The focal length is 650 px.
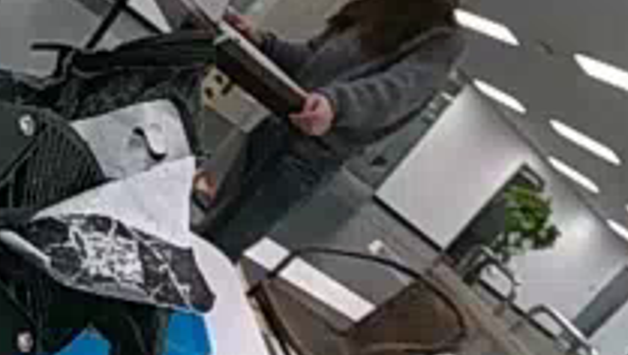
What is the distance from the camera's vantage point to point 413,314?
6.691 ft

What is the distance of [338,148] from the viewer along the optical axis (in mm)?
1584

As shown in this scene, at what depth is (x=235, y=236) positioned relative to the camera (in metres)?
1.582

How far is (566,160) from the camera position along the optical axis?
658.8cm

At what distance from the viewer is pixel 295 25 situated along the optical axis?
19.303ft

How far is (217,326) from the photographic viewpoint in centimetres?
65.6

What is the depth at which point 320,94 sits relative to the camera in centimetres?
140.4

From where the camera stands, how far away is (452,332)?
75.39 inches

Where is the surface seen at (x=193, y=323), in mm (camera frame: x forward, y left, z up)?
(455, 85, -104)

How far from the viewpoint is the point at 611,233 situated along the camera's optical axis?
20.868ft
